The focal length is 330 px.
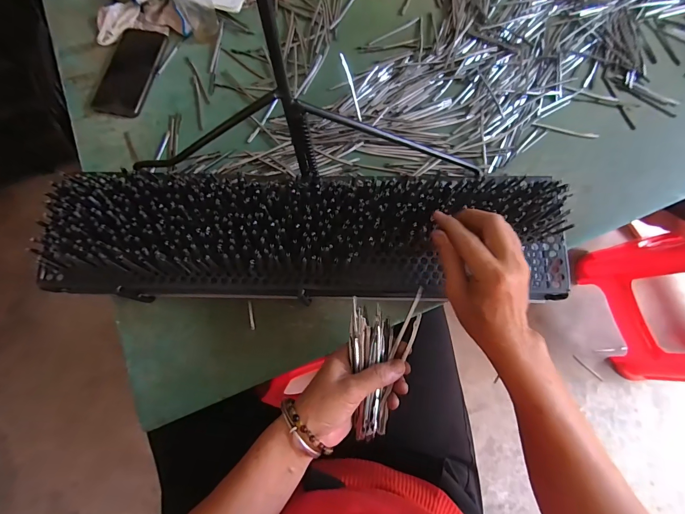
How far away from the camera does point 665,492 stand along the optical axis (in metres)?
0.965

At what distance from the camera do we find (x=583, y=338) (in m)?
1.016

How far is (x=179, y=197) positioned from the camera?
1.185 ft

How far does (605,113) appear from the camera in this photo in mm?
518

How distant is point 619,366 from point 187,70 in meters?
1.352

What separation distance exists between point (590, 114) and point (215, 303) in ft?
2.114

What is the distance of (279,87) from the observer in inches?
10.71

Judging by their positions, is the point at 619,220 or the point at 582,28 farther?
the point at 582,28

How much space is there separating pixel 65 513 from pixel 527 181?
132.9cm

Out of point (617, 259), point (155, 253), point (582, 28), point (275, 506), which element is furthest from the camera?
point (617, 259)

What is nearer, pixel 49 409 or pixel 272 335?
pixel 272 335

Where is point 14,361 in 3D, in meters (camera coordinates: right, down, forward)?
(-1.018, 0.323, 1.046)

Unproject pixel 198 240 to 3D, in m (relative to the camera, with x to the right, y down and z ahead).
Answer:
(-0.152, -0.018, 0.349)

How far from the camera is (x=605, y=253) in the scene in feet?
3.261

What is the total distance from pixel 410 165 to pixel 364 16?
0.995 ft

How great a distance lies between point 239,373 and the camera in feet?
1.404

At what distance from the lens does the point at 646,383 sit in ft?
3.284

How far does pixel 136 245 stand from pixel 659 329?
4.786 ft

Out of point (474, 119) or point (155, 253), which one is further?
point (474, 119)

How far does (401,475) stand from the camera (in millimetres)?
392

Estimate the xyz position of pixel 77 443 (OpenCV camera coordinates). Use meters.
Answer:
(-0.753, 0.527, 0.959)

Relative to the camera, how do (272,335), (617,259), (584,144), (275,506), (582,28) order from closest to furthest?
(275,506)
(272,335)
(584,144)
(582,28)
(617,259)

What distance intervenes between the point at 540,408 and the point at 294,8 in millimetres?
694
